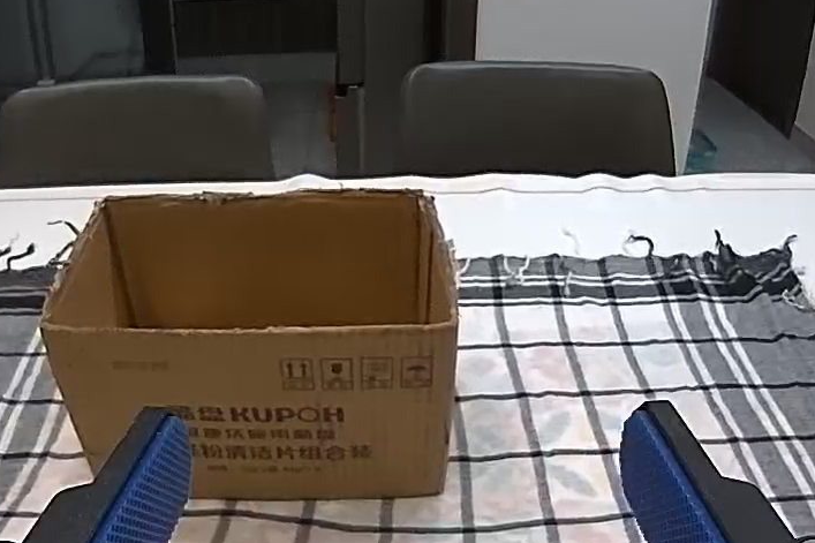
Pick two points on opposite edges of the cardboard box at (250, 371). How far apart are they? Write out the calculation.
Real size ≈ 20.3 cm
Edges: (245, 196), (254, 498)
Size in pixels = √((254 - 245)² + (498 - 196)²) = 302 px
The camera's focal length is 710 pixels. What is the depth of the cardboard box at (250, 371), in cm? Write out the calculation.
Depth = focal length · real size / size in pixels = 710 · 20.3 / 302 = 47.7 cm
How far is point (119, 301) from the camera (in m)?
0.495
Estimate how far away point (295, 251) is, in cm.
50.4
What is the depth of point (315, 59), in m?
3.536
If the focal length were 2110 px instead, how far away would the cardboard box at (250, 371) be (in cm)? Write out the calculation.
Depth = focal length · real size / size in pixels = 2110 · 20.3 / 302 = 141.8 cm
